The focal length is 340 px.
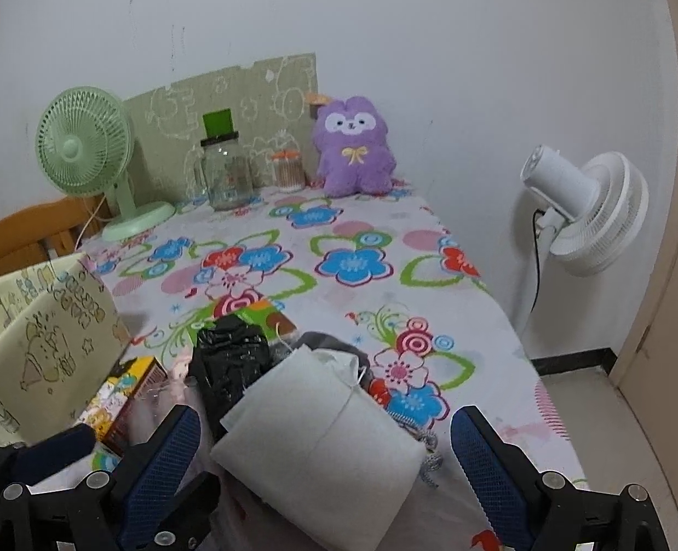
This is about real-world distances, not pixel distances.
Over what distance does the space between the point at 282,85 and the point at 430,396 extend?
0.65 m

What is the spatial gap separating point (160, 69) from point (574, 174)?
2.864 ft

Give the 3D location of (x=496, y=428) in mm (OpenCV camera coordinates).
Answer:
(95, 88, 170)

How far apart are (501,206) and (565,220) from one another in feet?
0.61

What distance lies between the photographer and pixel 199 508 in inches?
3.65

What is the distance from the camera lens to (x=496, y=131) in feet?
2.15

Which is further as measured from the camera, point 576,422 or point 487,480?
point 576,422

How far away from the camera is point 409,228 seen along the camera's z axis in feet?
1.43

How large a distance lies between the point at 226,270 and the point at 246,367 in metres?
0.24

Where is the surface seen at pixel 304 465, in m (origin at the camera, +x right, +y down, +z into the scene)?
(-0.014, 0.077, 0.122)

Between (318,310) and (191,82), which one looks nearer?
(318,310)

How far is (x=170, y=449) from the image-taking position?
7.8cm

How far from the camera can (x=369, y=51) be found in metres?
0.58

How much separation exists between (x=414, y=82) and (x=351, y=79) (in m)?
0.13

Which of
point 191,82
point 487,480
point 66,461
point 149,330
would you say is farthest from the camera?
point 191,82

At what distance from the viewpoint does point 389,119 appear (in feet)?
2.14

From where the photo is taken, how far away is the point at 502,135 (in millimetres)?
659

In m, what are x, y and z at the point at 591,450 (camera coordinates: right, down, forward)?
(0.832, 0.527, 0.753)

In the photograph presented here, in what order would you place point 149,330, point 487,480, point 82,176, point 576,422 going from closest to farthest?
point 487,480 < point 149,330 < point 82,176 < point 576,422

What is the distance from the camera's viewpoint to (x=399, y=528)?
12.6 cm

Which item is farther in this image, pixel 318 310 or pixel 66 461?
pixel 318 310

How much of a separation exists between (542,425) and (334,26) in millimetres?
725

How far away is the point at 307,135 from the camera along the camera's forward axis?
66.8cm
